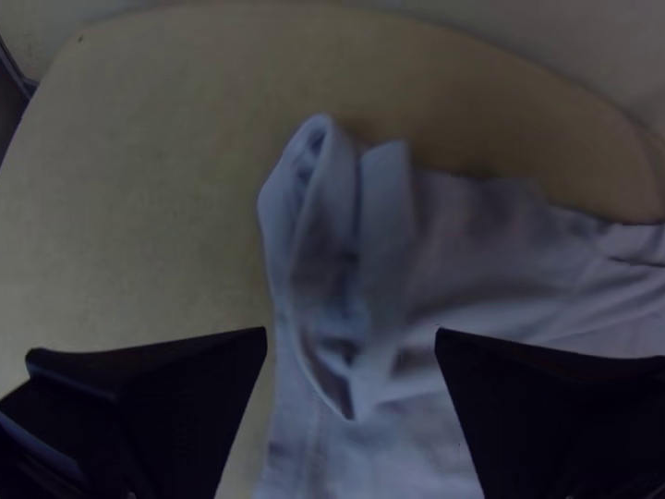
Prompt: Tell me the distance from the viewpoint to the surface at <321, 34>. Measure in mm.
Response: 234 mm

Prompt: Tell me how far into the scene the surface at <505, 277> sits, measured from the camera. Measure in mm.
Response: 177 mm

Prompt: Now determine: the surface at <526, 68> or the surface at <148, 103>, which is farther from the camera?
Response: The surface at <526, 68>

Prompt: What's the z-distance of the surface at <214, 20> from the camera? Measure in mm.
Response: 224 mm

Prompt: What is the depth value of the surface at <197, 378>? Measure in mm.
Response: 64 mm

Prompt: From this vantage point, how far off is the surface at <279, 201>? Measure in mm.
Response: 170 mm

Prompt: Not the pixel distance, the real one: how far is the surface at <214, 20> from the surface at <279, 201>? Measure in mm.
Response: 211 mm

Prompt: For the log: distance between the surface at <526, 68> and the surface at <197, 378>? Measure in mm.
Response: 453 mm

